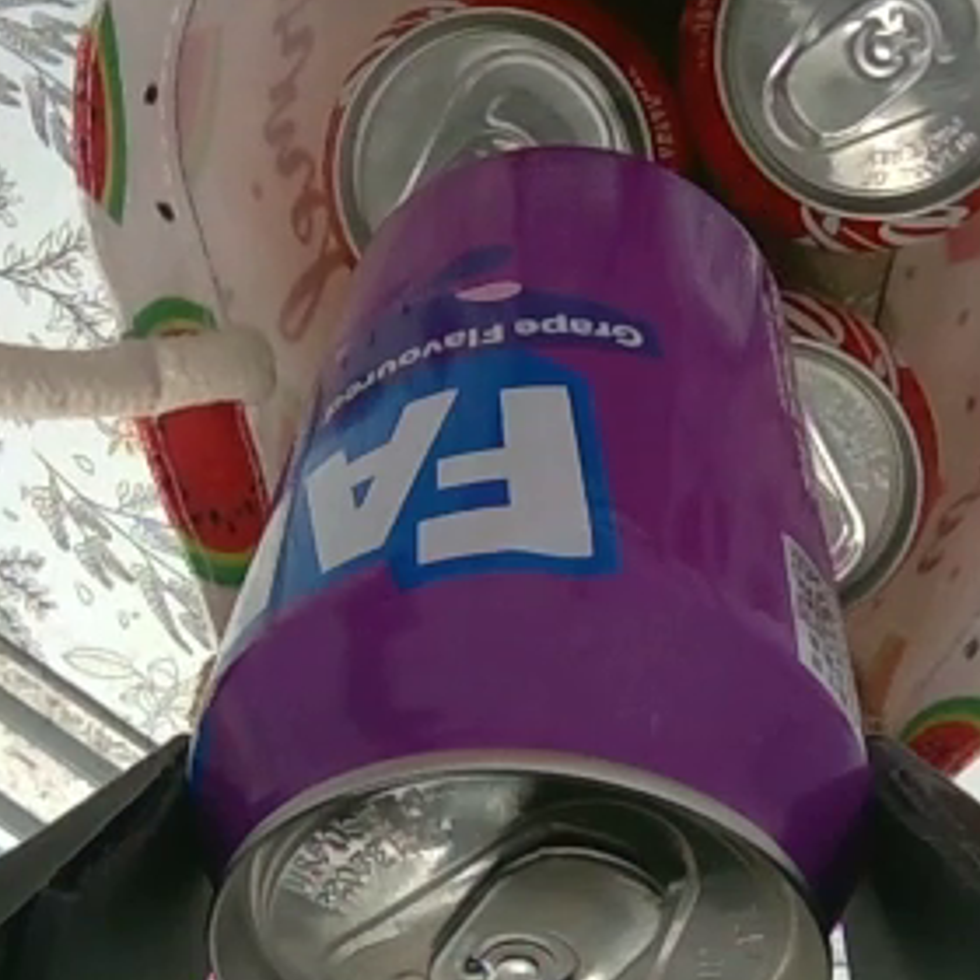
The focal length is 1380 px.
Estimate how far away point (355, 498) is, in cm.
12.5
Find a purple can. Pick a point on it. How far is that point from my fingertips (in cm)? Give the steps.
Where the fingertips would meet: at (531, 740), depth ≈ 14.9 cm
Purple can: at (526, 624), depth ≈ 10.9 cm
Ahead = object depth - fingertip depth = 10.9 - 14.9 = -4.0 cm
Right of the fingertips ≈ 0.0 cm
Down from the fingertips ≈ -1.4 cm
Straight-line distance = sqrt(ahead^2 + right^2 + down^2) = sqrt((-4.0)^2 + 0.0^2 + (-1.4)^2) = 4.2 cm
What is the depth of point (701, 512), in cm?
12.3
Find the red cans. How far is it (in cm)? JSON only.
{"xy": [876, 36], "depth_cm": 21.7}
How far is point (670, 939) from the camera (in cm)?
11.7
